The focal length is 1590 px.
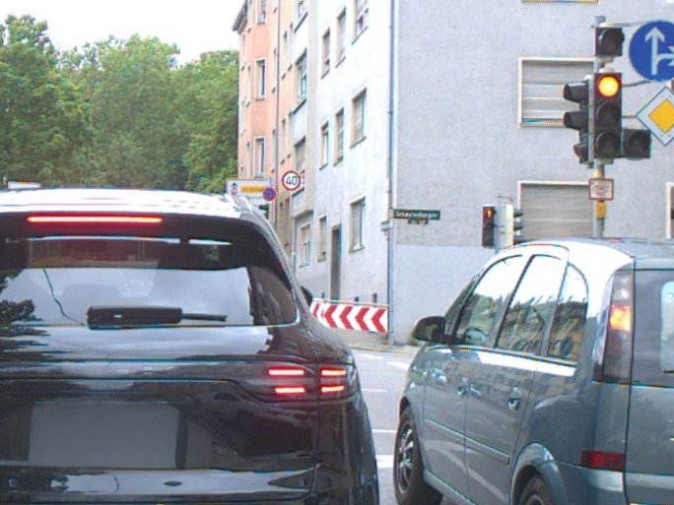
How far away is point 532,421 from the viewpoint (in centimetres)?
714

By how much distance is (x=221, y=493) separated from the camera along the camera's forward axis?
4747mm

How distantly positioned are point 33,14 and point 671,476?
192 feet

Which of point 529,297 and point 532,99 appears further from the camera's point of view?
point 532,99

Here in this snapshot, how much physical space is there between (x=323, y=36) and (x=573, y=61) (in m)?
13.8

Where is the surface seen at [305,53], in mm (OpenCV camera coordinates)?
(-1028, -6250, 52765)

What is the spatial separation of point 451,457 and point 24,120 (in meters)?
54.3

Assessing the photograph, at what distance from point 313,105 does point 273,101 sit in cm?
1241

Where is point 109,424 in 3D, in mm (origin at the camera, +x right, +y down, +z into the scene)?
(-693, 505, 4847)

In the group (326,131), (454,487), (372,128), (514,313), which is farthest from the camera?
(326,131)

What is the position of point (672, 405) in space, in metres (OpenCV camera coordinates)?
(1.29, 0.56, 6.47)

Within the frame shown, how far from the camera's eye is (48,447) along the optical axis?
476cm

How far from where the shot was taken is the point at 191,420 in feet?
16.0

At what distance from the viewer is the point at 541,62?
1472 inches

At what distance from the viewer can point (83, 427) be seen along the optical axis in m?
4.78

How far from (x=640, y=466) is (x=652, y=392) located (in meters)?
0.28

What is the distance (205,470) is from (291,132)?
5333 centimetres

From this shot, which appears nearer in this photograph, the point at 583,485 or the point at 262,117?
the point at 583,485

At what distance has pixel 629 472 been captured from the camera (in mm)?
6432

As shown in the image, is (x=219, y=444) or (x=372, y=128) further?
(x=372, y=128)

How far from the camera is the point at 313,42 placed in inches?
2003

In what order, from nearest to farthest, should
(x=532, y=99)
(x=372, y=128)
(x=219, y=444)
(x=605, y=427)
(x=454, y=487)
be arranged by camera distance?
(x=219, y=444) → (x=605, y=427) → (x=454, y=487) → (x=532, y=99) → (x=372, y=128)

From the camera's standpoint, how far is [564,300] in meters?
7.09
